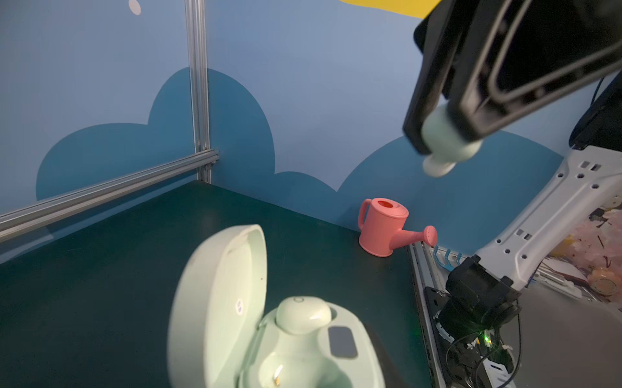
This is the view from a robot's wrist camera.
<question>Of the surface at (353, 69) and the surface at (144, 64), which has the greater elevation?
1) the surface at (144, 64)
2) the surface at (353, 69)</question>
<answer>2) the surface at (353, 69)</answer>
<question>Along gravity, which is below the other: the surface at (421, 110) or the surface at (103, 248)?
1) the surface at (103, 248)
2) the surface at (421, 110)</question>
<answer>1) the surface at (103, 248)</answer>
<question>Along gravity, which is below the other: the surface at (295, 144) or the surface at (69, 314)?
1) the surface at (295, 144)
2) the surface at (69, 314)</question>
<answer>2) the surface at (69, 314)</answer>
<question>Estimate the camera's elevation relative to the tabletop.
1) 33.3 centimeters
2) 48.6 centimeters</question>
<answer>1) 33.3 centimeters</answer>
